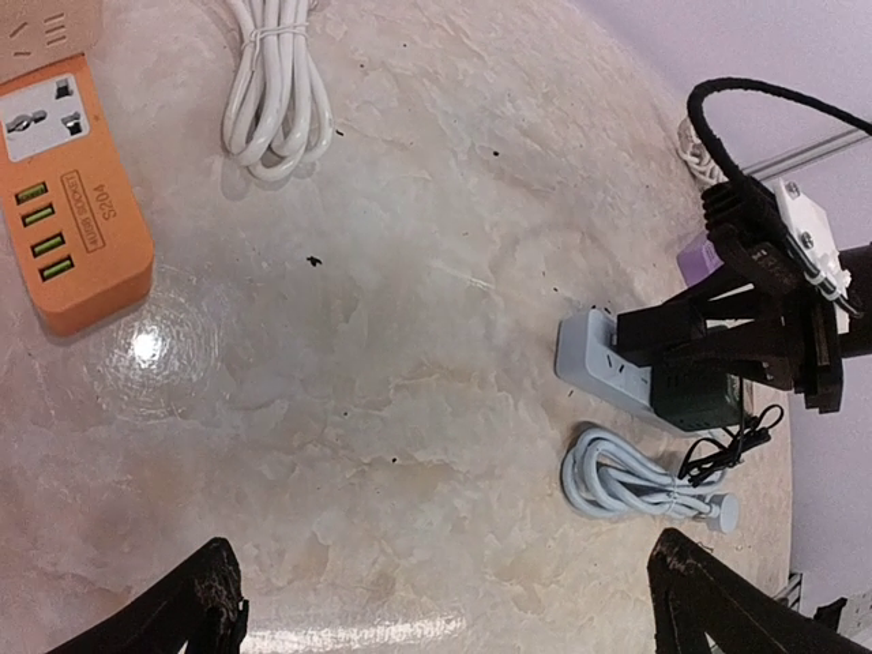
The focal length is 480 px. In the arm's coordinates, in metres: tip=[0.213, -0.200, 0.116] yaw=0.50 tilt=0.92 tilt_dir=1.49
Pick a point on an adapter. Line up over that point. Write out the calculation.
Adapter: at (83, 245)
Going straight down, the gripper lands at: (283, 514)
Offset right in the image ≈ -0.089 m
Offset up in the image ≈ 0.087 m
Image right, in the arm's axes = (cos(yaw), sin(yaw)) = (cos(0.50), sin(0.50)) = (0.878, 0.479)
Image up, in the arm's axes = (-sin(yaw), cos(yaw)) = (-0.479, 0.878)
Move = offset right × image right + offset up × image up = -0.089 × (0.878, 0.479) + 0.087 × (-0.479, 0.878) = (-0.120, 0.034) m
Target = tip + move = (0.213, -0.200) + (-0.120, 0.034) = (0.093, -0.166) m
Length of the move = √((-0.120)² + 0.034²) = 0.125 m
Lined up before moving (within 0.02 m)? 0.125 ≥ 0.02, so no
